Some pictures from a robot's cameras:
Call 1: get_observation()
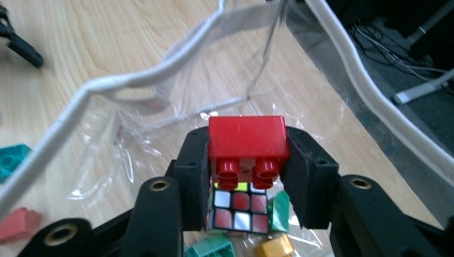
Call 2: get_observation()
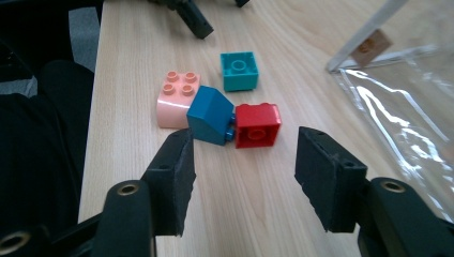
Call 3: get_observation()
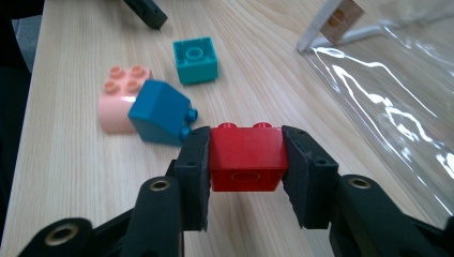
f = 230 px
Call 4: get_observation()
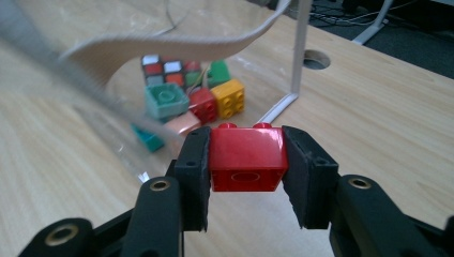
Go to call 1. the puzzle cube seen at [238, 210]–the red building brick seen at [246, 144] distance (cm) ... 15.0
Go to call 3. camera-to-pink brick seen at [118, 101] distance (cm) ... 15.9
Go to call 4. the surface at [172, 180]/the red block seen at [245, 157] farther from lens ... red block seen at [245, 157]
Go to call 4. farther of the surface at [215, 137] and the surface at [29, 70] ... surface at [29, 70]
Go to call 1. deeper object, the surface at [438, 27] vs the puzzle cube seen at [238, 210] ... surface at [438, 27]
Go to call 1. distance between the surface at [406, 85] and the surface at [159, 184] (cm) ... 184.0
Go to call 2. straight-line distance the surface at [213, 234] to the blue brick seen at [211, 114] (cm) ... 8.3
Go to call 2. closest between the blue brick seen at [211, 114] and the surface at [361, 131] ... blue brick seen at [211, 114]
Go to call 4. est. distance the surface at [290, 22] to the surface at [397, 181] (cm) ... 30.6
